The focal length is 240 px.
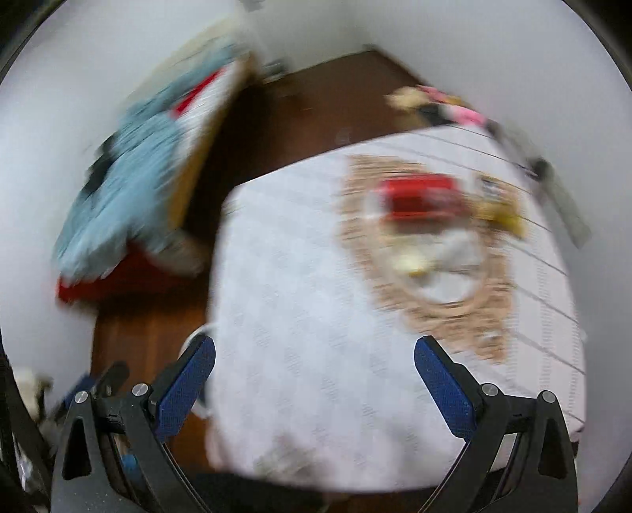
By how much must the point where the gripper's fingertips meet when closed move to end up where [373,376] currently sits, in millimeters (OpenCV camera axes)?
(70, 93, 138)

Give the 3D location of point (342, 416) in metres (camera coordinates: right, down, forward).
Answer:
(0.035, 0.181, 0.258)

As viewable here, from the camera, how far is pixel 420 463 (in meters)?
0.195

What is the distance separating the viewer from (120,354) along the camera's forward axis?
1.145 m

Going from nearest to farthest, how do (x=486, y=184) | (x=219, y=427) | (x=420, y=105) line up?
(x=486, y=184), (x=219, y=427), (x=420, y=105)

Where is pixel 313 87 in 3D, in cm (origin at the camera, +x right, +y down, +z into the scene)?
(-0.7, -142.8, 155.3)

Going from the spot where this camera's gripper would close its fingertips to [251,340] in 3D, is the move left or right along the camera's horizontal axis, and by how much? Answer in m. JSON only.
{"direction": "left", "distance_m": 0.095}

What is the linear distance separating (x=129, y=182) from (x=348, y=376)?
962 millimetres

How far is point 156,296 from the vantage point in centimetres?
118.0

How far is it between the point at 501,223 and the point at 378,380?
0.268 m

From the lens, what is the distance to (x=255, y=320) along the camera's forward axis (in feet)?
1.176

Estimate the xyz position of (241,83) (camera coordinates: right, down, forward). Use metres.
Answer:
(-0.564, -1.448, 1.451)

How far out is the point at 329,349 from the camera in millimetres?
301

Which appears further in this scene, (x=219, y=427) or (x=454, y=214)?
(x=219, y=427)

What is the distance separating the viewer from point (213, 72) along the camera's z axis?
4.361 feet

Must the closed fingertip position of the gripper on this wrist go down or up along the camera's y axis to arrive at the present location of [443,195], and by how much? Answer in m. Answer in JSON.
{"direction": "up", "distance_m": 0.126}

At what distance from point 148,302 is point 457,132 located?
1.573 metres

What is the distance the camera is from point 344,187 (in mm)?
401

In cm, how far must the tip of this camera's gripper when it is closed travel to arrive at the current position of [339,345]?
18.3

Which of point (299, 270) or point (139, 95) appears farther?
point (139, 95)

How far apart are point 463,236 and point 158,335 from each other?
4.390ft

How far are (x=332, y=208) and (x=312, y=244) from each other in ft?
0.229

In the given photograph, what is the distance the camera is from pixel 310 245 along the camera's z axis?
1.240 ft

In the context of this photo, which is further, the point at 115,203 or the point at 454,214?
the point at 115,203

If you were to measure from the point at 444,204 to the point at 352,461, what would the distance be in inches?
13.27

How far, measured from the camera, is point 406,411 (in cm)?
23.3

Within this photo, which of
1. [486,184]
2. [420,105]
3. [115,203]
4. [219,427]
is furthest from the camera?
[420,105]
